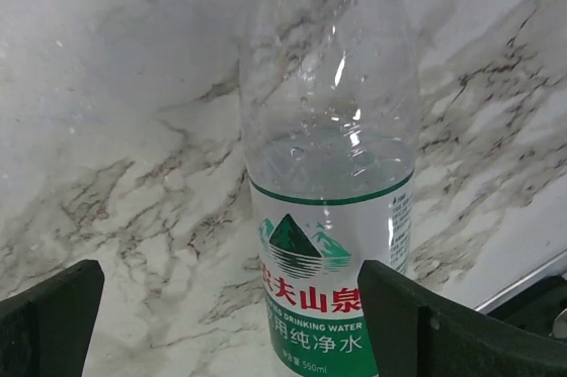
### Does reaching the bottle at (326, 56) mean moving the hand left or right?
I'd say right.

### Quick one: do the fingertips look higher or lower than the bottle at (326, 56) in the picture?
The fingertips are lower in the picture.

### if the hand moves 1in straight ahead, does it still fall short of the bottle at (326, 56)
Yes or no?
yes

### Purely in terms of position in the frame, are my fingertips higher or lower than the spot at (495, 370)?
In the frame, the fingertips appear higher than the spot at (495, 370).

